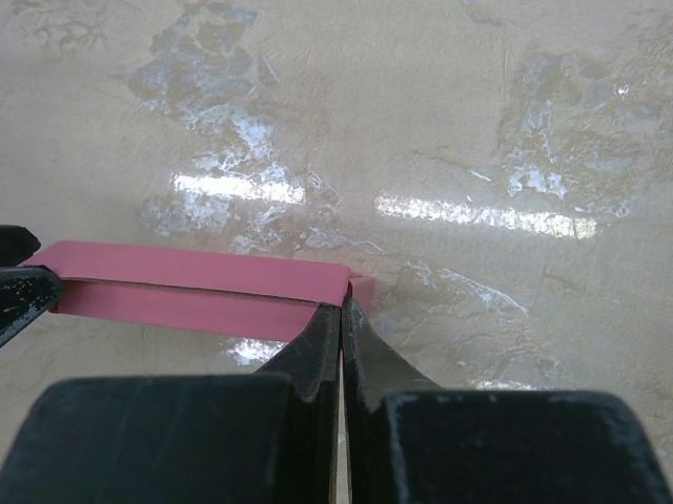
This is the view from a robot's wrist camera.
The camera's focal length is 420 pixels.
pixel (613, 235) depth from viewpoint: 21.2 cm.
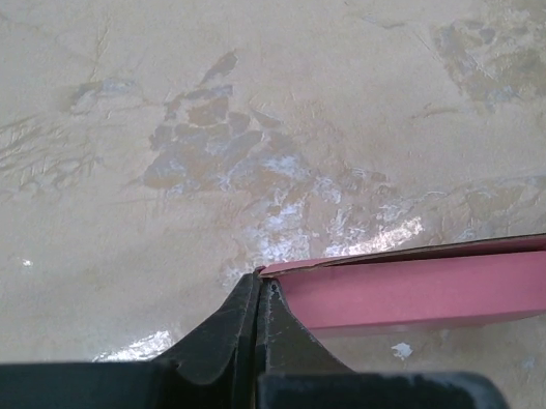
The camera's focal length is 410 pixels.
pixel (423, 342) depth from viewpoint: 22.1 cm.
